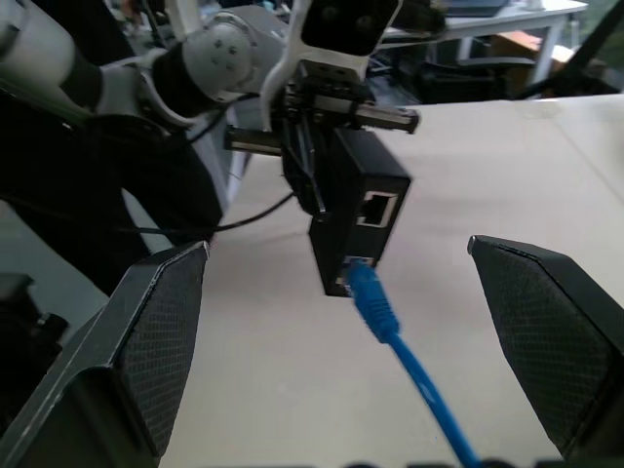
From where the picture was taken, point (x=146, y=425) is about 6.4 centimeters away.
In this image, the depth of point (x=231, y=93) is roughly 28.3 centimeters.
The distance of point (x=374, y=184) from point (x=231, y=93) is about 18.7 centimeters.
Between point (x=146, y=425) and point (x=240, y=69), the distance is 25.0 centimeters.
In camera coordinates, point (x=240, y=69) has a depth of 26.6 centimeters.
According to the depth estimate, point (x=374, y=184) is 13.8 centimeters from the camera.
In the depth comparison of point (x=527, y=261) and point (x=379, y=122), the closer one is point (x=527, y=261).
